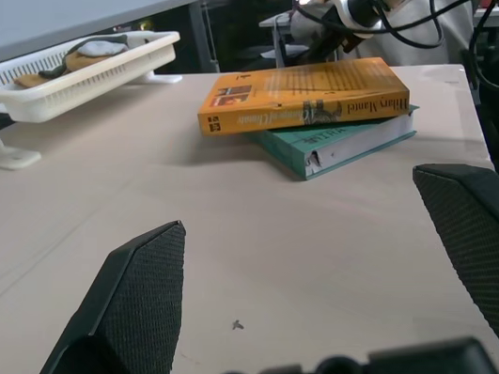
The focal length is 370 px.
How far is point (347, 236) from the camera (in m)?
0.294
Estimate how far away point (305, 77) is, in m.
0.464
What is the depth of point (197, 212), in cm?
32.9
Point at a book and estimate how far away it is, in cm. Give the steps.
Location: (344, 90)
Edges: (202, 106), (403, 85)
Size in pixels = sqrt((403 - 202)^2 + (106 - 85)^2) = 202 px
Real size ≈ 22.3 cm
Distance from the camera = focal length * real size / size in pixels = 370 * 22.3 / 202 = 40.8 cm
